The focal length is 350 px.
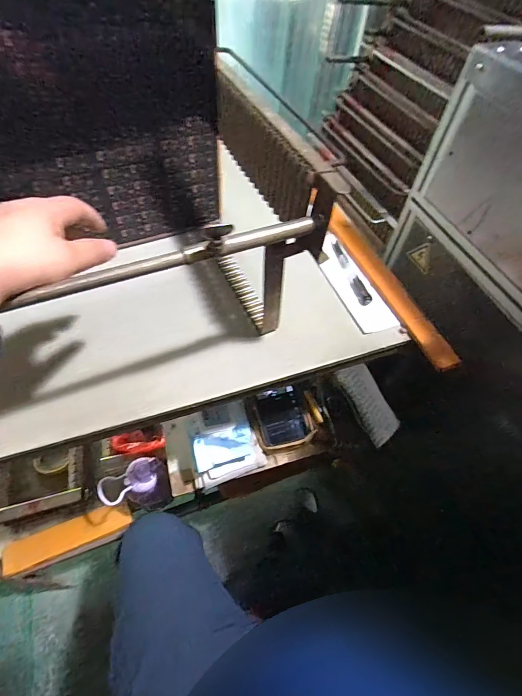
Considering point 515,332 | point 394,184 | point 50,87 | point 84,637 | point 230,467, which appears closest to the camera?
point 50,87

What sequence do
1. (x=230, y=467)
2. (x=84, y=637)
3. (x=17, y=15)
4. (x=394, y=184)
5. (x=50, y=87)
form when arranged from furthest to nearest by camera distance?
(x=84, y=637) > (x=394, y=184) > (x=230, y=467) > (x=50, y=87) > (x=17, y=15)

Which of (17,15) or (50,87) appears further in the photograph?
(50,87)

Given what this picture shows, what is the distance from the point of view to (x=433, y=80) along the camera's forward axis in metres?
0.67

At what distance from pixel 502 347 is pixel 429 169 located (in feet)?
0.88

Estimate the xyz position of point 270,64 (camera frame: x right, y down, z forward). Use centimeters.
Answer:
(3.7, -106.5, 132.8)

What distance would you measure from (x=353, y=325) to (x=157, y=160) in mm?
355

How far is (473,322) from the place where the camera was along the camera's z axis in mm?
509

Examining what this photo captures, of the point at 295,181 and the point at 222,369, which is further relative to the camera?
the point at 222,369

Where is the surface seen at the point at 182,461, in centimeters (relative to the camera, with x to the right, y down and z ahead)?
(-13.9, 20.0, 62.6)

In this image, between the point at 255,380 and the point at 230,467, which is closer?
the point at 255,380

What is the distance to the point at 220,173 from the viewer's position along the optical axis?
0.54 meters

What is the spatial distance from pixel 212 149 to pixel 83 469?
28.75 inches

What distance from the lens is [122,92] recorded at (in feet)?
1.36

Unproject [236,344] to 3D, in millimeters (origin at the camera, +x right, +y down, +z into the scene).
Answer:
(-34, -5, 489)

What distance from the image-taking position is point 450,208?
1.596 ft

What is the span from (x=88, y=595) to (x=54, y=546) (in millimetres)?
359

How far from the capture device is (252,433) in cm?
63.4

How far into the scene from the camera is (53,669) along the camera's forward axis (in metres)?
0.90

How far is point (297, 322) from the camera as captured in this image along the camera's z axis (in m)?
0.50

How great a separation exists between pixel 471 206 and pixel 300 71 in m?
1.29

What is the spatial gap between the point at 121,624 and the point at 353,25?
1949 millimetres

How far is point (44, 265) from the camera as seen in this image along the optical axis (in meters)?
0.26
